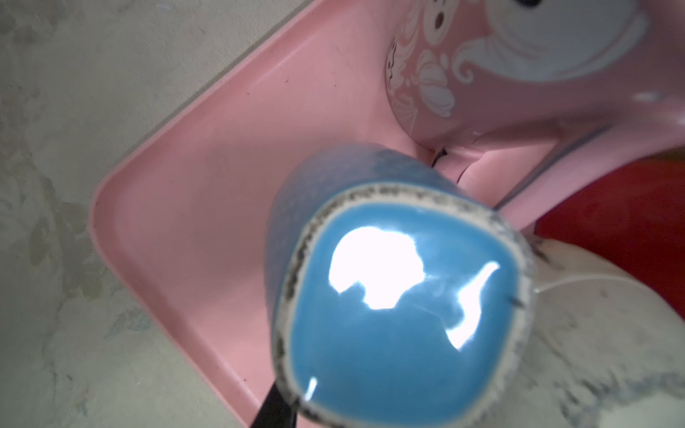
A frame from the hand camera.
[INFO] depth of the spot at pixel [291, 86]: 13.9 centimeters
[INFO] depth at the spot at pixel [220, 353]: 15.7 centimeters
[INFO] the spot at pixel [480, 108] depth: 8.1 centimeters
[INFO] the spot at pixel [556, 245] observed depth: 10.0 centimeters
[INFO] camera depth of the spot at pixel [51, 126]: 14.1 centimeters
